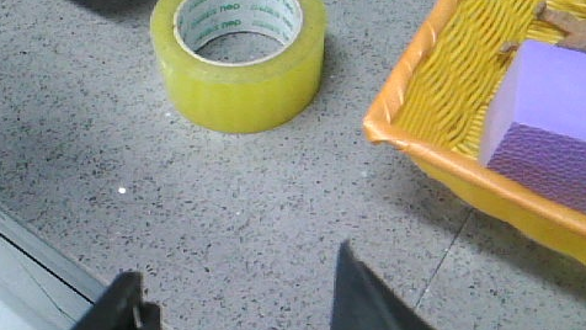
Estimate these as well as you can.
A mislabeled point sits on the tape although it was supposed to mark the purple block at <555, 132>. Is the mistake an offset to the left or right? left
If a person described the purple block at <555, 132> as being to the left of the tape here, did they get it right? no
